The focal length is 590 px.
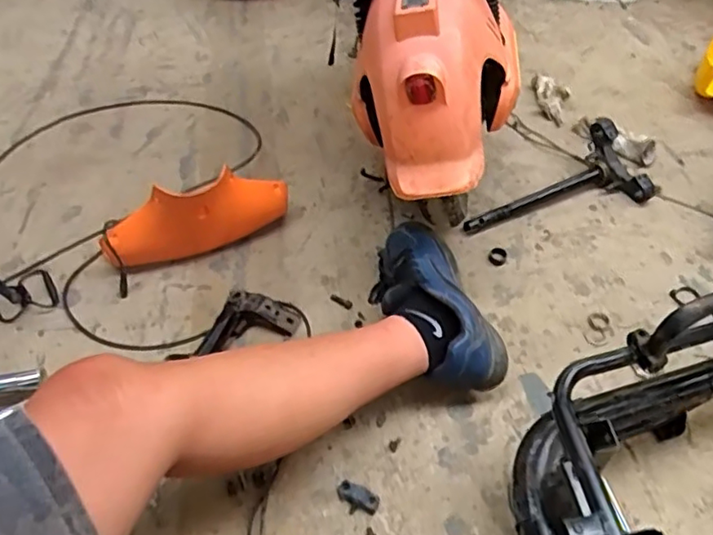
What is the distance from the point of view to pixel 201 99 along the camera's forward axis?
4.170 feet

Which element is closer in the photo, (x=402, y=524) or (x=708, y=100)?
(x=402, y=524)

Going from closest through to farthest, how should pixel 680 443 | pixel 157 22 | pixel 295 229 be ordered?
pixel 680 443
pixel 295 229
pixel 157 22

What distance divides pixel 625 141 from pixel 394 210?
511 millimetres

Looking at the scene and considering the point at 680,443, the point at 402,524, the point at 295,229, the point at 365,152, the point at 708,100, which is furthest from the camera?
the point at 708,100

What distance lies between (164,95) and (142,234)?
0.51 metres

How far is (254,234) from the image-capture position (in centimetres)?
98.6

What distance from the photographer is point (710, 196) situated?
1.12 m

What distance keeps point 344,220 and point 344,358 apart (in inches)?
16.01

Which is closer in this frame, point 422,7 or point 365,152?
point 422,7

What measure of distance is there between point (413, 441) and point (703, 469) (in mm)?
368

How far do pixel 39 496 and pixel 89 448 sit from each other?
4.9cm

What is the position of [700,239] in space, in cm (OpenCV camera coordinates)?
(62.0, -5.3, 103.4)

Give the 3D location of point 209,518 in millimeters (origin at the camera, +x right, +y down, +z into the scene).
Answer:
(-164, 279, 695)

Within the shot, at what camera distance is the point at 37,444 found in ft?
1.56

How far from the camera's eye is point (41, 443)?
1.563 ft

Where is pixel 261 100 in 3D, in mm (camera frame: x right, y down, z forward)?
(-207, -370, 1272)

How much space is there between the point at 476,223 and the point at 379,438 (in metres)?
0.42

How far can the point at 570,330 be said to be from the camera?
901 mm

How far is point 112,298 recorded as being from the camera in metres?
0.89

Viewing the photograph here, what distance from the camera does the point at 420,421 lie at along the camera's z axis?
2.610 feet

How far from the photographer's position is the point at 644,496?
725 millimetres
